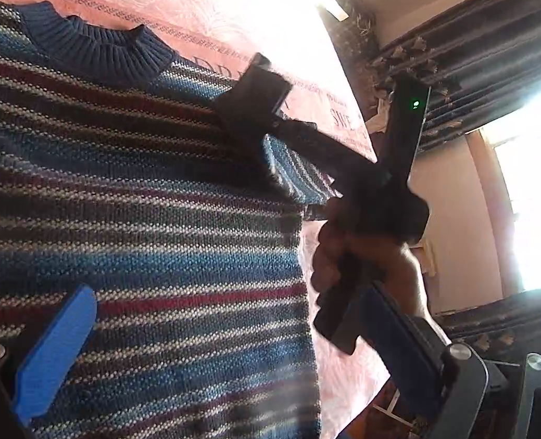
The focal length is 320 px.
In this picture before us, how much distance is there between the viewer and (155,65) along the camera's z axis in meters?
0.302

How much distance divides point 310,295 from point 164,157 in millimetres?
260

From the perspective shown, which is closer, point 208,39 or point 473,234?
point 208,39

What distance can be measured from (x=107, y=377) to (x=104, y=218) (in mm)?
123

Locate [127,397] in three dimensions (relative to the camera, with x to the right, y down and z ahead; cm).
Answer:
(-10.0, 13.5, 19.3)

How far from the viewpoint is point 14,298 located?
0.501 feet

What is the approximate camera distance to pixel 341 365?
444 mm

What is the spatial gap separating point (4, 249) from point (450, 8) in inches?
119.32

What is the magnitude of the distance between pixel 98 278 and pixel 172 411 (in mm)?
124

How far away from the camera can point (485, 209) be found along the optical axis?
6.607 feet

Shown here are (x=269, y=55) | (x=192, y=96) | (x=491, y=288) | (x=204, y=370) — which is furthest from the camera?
(x=491, y=288)

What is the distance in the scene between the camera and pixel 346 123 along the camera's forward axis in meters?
0.764

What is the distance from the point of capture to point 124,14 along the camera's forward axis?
0.298m

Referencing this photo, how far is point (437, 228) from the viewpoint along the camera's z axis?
2.252 metres

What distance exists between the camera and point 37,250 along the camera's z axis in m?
0.174

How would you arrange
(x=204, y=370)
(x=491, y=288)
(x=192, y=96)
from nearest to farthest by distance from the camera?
(x=204, y=370) < (x=192, y=96) < (x=491, y=288)

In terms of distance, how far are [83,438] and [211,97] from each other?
364 mm

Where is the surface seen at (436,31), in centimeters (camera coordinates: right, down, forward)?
(143.7, -149.2, 205.3)

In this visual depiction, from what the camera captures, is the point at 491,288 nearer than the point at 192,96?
No

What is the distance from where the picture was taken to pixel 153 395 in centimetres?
20.9

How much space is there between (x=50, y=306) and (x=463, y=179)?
256.3 centimetres

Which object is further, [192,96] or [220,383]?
[192,96]

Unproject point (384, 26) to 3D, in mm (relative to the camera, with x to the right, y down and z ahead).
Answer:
(1087, -1697, 2372)
